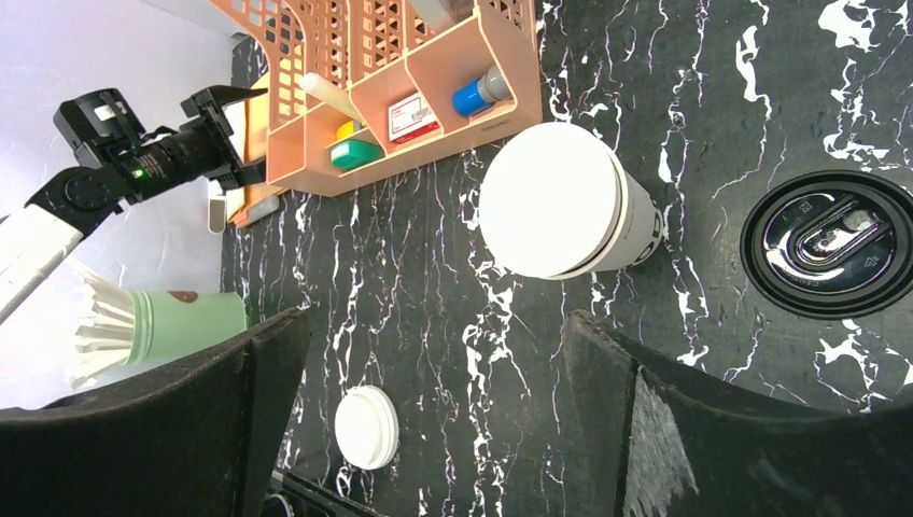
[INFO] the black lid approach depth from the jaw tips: 0.104 m.
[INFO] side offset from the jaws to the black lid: Right: 0.226 m.
